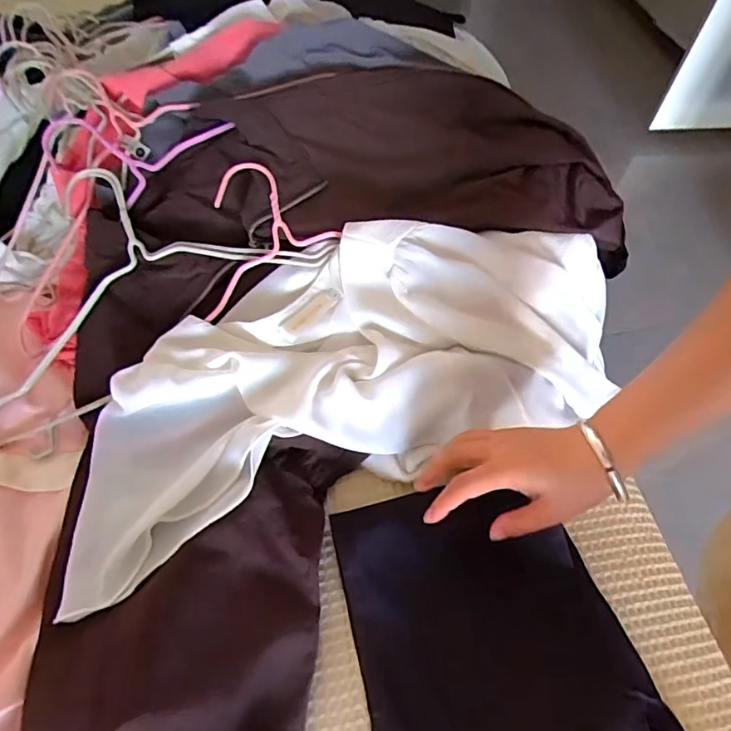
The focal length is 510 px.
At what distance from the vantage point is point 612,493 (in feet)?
1.17

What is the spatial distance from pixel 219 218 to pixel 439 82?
0.28 m

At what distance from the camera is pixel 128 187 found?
0.51m

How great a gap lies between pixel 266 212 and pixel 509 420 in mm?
298

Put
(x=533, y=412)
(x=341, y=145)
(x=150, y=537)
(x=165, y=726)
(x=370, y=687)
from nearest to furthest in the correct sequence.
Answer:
(x=165, y=726) → (x=370, y=687) → (x=150, y=537) → (x=533, y=412) → (x=341, y=145)

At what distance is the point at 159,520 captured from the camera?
422 millimetres

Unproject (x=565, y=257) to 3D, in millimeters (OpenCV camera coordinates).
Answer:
(204, -110, 523)

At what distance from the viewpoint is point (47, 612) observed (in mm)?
391

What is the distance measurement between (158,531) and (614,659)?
0.36m

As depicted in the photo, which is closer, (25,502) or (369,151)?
(25,502)

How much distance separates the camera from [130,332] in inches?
19.17

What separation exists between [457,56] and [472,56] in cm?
2.8

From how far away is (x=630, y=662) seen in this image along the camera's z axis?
0.38m

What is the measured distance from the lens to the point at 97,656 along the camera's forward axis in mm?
351

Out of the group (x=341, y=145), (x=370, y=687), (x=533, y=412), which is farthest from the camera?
(x=341, y=145)

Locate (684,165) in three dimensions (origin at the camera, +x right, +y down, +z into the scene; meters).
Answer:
(1.010, -0.634, 1.628)

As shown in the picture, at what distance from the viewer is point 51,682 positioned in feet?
1.16

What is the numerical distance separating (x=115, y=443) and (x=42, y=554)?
0.10 meters

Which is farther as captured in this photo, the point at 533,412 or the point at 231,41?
the point at 231,41

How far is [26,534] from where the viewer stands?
0.42 m

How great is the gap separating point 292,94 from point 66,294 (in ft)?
1.02

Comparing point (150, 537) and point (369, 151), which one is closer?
point (150, 537)

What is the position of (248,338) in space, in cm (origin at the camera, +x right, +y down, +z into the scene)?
(-10.6, -2.5, 46.8)
